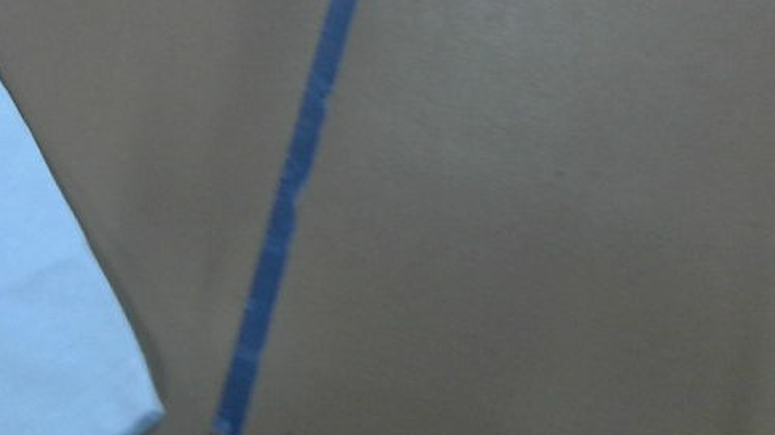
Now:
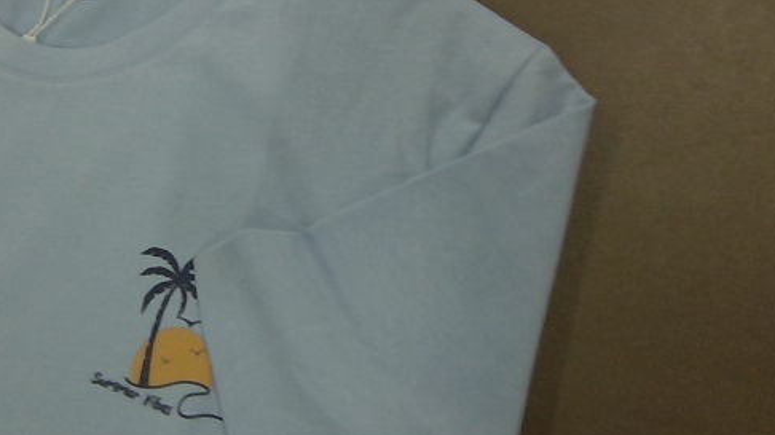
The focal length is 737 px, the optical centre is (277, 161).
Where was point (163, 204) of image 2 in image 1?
out of view
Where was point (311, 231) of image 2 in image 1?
out of view
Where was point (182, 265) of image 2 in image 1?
out of view
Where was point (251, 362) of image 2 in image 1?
out of view
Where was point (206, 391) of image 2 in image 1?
out of view
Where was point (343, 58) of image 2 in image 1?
out of view
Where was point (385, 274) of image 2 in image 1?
out of view
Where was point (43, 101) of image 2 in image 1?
out of view
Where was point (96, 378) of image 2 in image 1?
out of view
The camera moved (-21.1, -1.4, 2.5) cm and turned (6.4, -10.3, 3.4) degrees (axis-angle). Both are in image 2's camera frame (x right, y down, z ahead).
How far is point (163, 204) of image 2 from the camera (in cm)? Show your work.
Same point in image 1: out of view, so can't triangulate
Depth ≈ 33.3 cm
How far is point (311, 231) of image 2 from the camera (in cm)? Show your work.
Same point in image 1: out of view, so can't triangulate
Depth ≈ 30.2 cm
